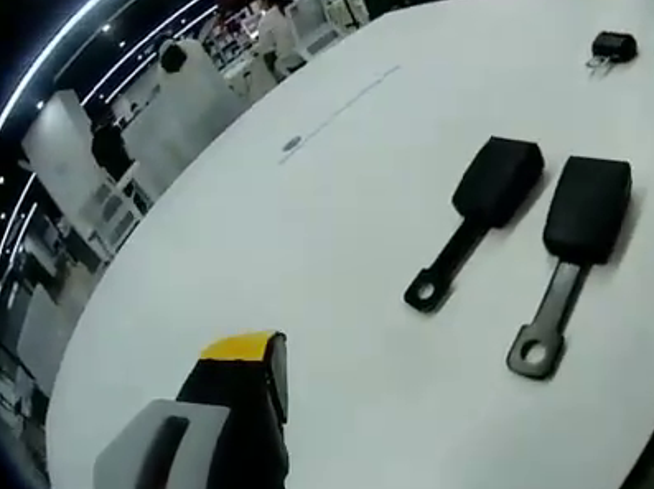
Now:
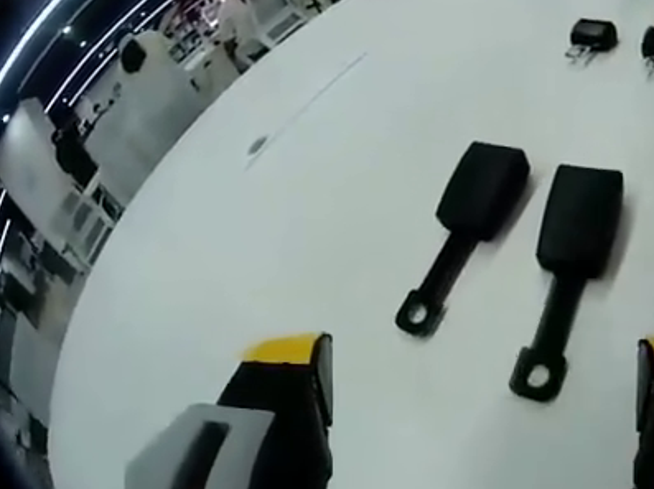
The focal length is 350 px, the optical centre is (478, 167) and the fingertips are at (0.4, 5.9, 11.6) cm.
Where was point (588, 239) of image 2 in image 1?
[594, 225]
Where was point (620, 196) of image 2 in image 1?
[627, 186]
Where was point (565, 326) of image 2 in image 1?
[567, 308]
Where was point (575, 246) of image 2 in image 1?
[581, 231]
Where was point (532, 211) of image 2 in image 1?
[543, 200]
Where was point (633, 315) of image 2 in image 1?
[638, 299]
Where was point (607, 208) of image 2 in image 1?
[614, 196]
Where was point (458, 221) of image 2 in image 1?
[472, 207]
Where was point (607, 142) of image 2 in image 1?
[620, 141]
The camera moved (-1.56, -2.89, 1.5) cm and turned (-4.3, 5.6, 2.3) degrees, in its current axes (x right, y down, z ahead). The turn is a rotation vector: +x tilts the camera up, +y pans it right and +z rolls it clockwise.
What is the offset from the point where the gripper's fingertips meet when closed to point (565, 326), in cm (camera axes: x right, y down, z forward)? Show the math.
In image 1: (567, 308)
Lens distortion: too large to triangulate
Depth ~ 19.6 cm
Right of the camera ~ 5.4 cm
Down from the camera ~ 9.9 cm
From the fingertips = (right, down, depth) - fingertips = (5.4, 9.9, 19.6) - (0.4, 5.9, 11.6) = (5.0, 4.0, 8.0) cm
Would closing now pinch that exact spot? no
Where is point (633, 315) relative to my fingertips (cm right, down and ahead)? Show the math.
In image 1: (638, 299)
Lens distortion: too large to triangulate
Depth ~ 19.0 cm
Right of the camera ~ 9.7 cm
Down from the camera ~ 9.3 cm
From the fingertips = (right, down, depth) - fingertips = (9.7, 9.3, 19.0) - (0.4, 5.9, 11.6) = (9.3, 3.4, 7.4) cm
Would closing now pinch that exact spot? no
